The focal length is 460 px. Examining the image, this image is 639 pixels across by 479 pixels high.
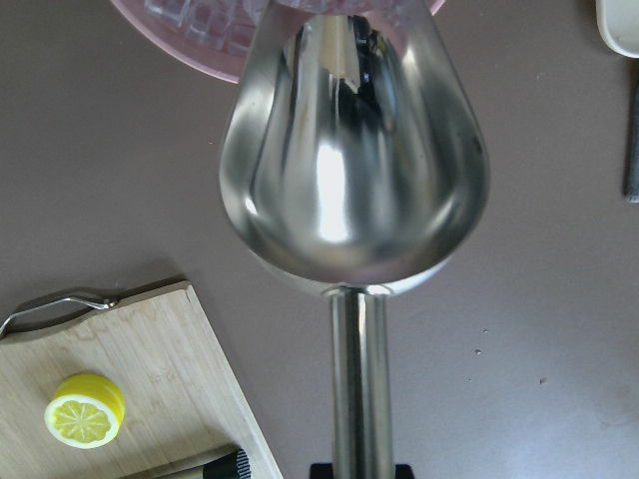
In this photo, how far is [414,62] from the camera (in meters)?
0.114

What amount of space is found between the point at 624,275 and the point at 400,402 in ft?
0.748

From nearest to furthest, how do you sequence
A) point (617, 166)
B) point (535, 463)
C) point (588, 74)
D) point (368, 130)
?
point (368, 130) < point (588, 74) < point (617, 166) < point (535, 463)

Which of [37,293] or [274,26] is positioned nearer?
[274,26]

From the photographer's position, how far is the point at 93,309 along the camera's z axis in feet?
1.240

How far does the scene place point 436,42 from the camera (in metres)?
0.123

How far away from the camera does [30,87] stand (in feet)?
1.044

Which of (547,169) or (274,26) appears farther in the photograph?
(547,169)

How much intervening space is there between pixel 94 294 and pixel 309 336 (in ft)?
0.596

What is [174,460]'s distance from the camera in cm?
42.5

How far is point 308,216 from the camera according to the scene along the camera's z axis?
0.372 feet

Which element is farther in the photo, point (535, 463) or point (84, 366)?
point (535, 463)

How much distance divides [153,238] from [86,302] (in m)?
0.075

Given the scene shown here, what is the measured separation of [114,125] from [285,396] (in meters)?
0.273

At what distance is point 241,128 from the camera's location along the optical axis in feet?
0.415

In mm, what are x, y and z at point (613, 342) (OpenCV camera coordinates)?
(271, 97, 426)

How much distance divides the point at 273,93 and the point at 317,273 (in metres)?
0.048

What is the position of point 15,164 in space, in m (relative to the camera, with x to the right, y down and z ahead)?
(-0.223, -0.054, 0.336)

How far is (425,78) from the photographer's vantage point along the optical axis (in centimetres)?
11.6

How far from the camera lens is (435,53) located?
0.394 ft

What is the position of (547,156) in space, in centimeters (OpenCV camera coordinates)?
(17.6, -6.3, 35.7)

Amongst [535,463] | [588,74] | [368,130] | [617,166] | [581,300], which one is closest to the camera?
[368,130]

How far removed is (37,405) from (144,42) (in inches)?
12.31
